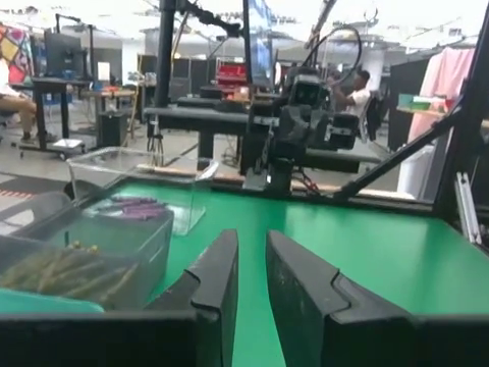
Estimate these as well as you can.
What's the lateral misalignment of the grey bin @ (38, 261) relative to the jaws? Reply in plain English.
7.9 inches to the left to line up with the grey bin.

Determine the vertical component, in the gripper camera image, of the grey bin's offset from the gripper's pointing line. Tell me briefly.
5.2 inches down in the tool frame.

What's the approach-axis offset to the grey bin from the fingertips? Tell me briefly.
7.6 inches or so.

